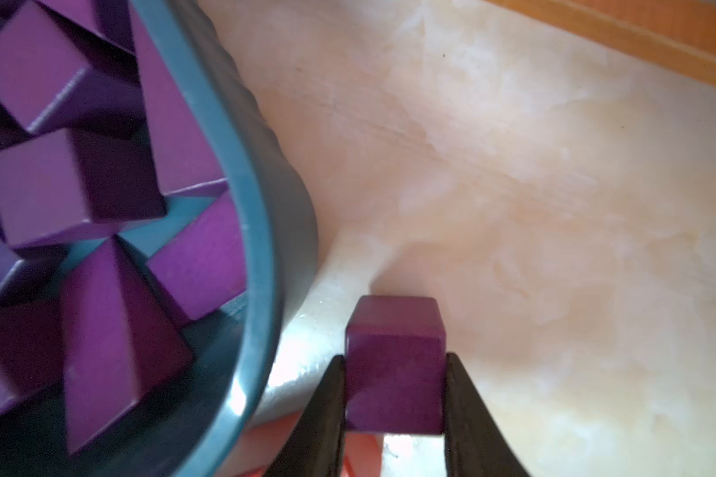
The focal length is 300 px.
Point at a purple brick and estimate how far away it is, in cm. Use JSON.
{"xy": [196, 266], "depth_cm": 10.6}
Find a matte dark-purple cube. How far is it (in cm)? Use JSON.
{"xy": [61, 79], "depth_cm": 9.2}
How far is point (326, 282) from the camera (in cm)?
11.9
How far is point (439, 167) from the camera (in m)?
0.117
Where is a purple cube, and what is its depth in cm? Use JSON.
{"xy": [396, 354], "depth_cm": 8.5}
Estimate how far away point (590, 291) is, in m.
0.114
